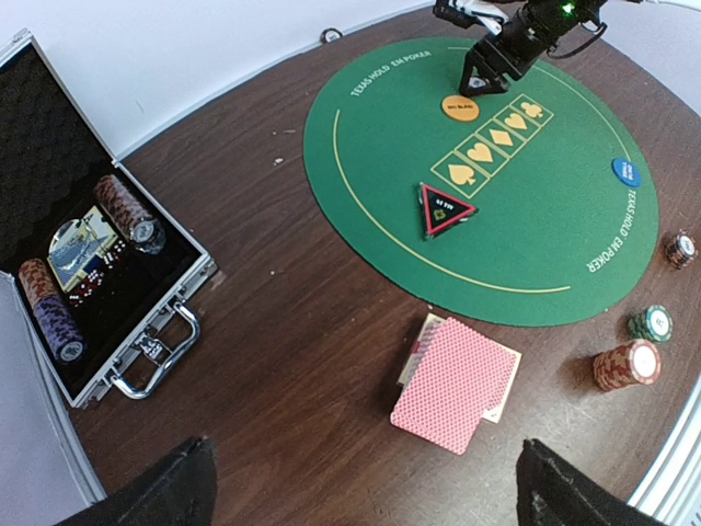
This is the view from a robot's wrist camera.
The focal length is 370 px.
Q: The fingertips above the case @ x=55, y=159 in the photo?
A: No.
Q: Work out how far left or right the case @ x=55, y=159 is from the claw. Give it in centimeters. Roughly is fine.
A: To line the gripper up with the case @ x=55, y=159, it needs to move 34 centimeters left.
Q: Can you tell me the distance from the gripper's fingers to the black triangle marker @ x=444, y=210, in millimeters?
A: Measured from the fingertips, the black triangle marker @ x=444, y=210 is 305 millimeters away.
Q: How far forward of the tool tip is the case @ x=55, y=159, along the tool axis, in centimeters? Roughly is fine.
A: Measured along the approach axis, the fingertips are short of the case @ x=55, y=159 by 26 centimeters.
